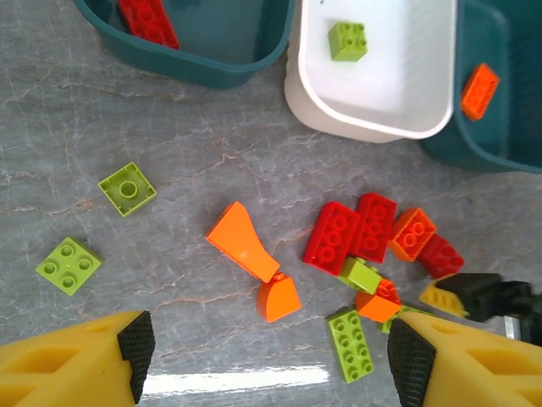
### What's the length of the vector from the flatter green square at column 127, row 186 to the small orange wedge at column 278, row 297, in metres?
About 0.152m

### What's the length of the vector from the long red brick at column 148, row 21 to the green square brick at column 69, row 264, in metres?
About 0.204m

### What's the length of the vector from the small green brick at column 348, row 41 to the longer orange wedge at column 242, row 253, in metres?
About 0.238m

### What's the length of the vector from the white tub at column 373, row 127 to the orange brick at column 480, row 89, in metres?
About 0.212m

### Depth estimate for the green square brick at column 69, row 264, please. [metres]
About 0.245m

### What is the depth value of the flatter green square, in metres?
About 0.262m

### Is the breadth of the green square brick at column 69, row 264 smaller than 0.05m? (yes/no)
Yes

